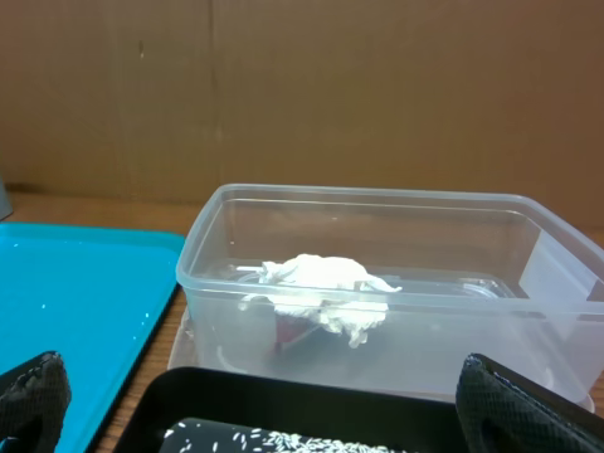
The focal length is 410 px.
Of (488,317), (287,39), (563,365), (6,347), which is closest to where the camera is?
(488,317)

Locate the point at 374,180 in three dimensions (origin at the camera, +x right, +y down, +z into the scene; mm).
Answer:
(103, -67, 605)

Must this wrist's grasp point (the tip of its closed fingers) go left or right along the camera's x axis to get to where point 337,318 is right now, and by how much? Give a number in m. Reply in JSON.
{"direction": "right", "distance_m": 0.033}

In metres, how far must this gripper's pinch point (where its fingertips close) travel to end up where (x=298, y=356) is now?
0.206

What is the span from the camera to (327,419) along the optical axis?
27.5 centimetres

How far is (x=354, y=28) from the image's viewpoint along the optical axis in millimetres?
517

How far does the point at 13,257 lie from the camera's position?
1.507ft

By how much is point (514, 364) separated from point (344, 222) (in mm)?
199

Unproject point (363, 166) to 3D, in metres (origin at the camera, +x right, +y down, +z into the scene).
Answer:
(0.086, -0.086, 0.597)

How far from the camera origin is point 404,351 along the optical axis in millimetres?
289

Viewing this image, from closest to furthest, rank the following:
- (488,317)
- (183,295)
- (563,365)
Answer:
(488,317), (563,365), (183,295)

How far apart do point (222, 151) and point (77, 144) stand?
0.233m

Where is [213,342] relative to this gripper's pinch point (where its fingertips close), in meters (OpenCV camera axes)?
(-0.054, 0.049, 0.195)

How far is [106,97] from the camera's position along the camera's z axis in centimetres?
57.0

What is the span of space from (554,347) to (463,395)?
230 mm

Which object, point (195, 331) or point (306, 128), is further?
point (306, 128)

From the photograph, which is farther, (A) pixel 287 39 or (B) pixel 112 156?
(B) pixel 112 156

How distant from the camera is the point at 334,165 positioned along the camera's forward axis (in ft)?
1.963

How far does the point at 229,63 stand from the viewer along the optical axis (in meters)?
0.542

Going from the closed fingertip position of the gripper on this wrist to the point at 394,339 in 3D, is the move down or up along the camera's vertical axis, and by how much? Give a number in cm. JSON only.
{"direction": "down", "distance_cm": 4.2}

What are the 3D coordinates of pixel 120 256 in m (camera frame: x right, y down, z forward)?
(-0.220, 0.036, 0.474)

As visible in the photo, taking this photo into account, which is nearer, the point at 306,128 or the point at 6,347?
the point at 6,347

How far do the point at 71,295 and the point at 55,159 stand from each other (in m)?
0.322

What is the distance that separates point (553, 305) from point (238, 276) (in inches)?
10.70

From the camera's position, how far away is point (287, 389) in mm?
269

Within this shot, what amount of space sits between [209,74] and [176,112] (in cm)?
7.4

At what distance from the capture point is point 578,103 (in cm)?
54.6
